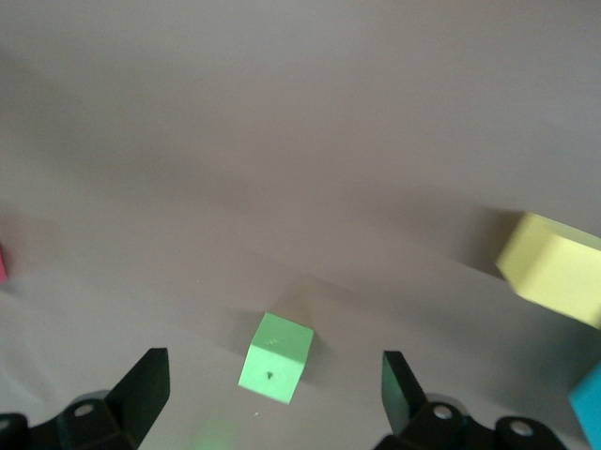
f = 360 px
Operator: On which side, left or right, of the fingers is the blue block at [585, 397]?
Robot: For the blue block at [585, 397], it's right.
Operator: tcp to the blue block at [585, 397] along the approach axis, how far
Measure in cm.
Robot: 18.5 centimetres in the pointing direction.
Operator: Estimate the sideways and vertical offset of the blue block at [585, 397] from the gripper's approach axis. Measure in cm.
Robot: The gripper should go 30.0 centimetres to the right and 13.8 centimetres down.
